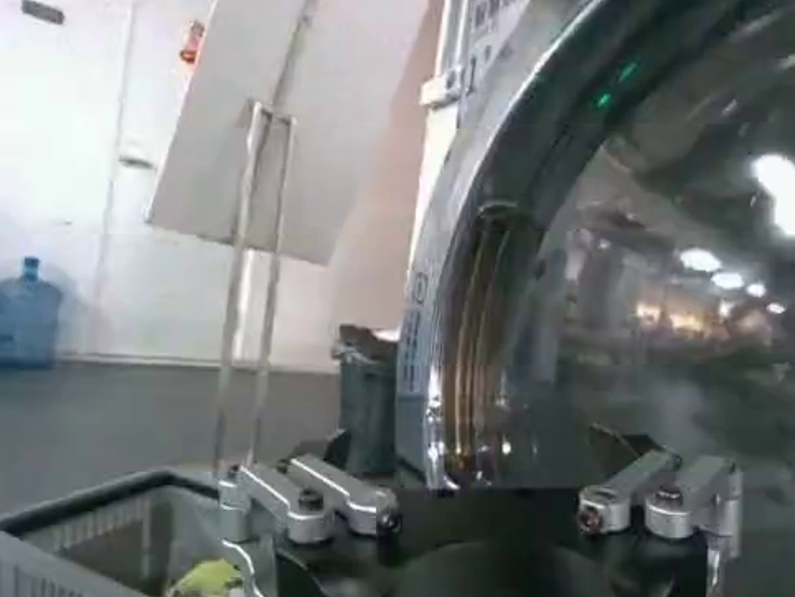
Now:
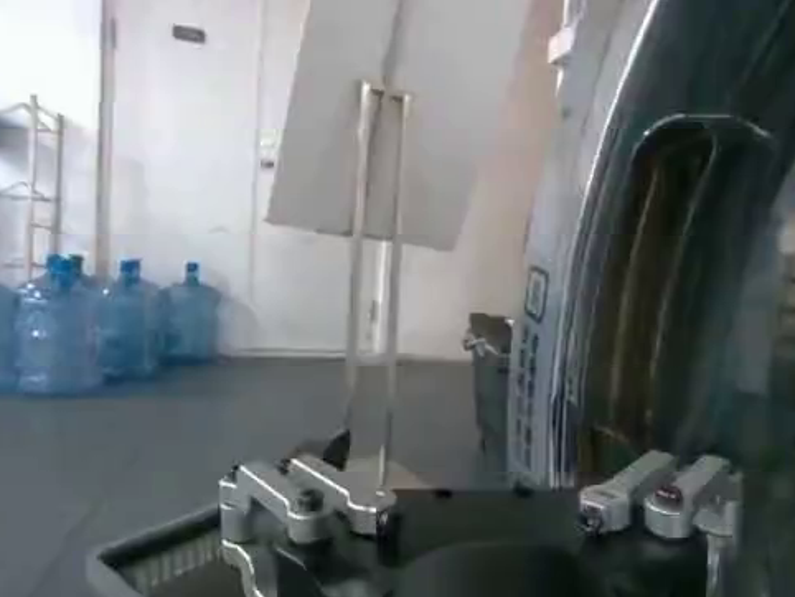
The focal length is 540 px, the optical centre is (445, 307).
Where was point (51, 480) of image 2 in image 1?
out of view
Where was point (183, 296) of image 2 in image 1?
[18, 293]
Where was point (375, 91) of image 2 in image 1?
[265, 112]
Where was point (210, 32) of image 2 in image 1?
[69, 15]
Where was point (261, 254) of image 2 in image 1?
[114, 254]
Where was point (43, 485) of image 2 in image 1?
out of view
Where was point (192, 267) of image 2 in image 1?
[31, 263]
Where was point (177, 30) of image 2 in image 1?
[28, 4]
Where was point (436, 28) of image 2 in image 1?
[326, 64]
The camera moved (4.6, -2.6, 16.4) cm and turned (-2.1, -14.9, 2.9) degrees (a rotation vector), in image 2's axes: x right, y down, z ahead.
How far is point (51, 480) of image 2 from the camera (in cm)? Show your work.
In image 1: out of view, so can't triangulate
Estimated depth ~ 131.8 cm
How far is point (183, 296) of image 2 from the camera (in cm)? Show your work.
In image 1: (18, 293)
Lens distortion: too large to triangulate
Estimated depth ~ 281.2 cm
